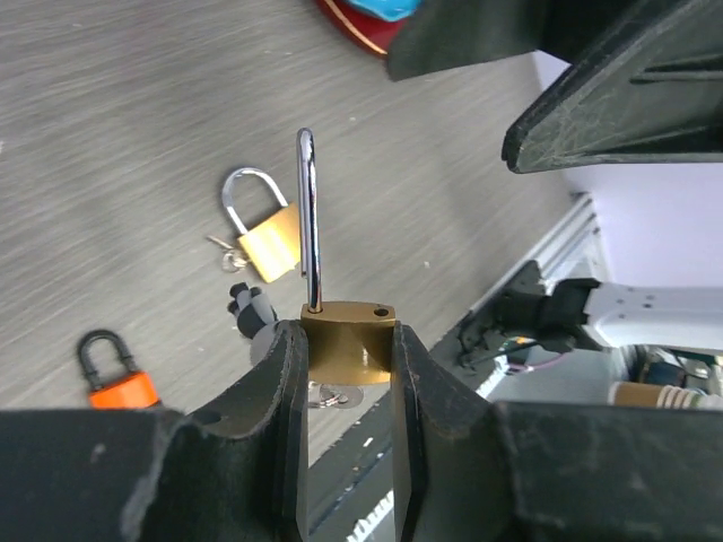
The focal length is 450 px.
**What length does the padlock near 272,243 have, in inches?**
About 4.0 in

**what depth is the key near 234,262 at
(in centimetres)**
About 40.2 cm

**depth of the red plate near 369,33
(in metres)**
About 0.475 m

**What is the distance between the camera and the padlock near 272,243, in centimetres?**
About 40.6 cm

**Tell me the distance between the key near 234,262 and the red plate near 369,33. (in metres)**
About 0.288 m

